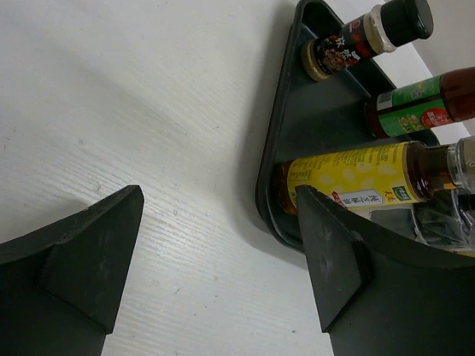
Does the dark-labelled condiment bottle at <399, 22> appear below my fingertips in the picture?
no
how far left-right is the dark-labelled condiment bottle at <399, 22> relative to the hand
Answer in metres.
0.136 metres to the right
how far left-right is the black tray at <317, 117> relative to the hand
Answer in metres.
0.090 metres to the right
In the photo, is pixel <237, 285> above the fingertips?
no
